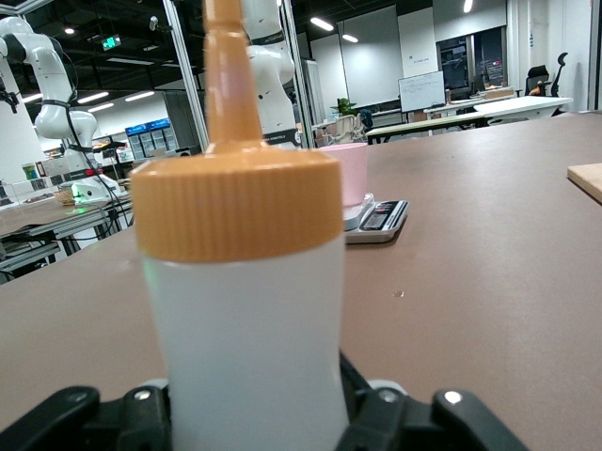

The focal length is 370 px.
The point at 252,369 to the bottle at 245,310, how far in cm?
1.4

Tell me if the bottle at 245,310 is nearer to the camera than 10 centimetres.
yes

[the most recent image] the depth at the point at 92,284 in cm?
52.6

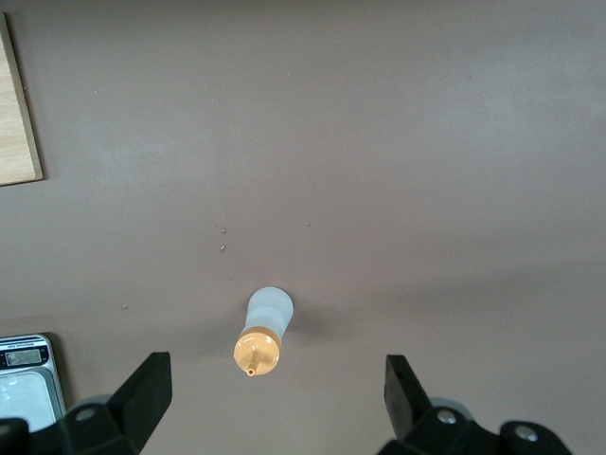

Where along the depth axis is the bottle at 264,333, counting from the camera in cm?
41.6

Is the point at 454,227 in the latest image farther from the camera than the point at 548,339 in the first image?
yes

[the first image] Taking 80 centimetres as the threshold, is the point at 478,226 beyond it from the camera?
no

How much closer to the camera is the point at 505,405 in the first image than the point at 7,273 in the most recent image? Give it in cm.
38.7

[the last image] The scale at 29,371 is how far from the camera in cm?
57.1

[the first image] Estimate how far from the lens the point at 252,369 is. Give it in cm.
8.0

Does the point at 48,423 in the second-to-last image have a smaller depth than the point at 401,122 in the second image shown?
yes

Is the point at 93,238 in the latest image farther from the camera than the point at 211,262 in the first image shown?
yes

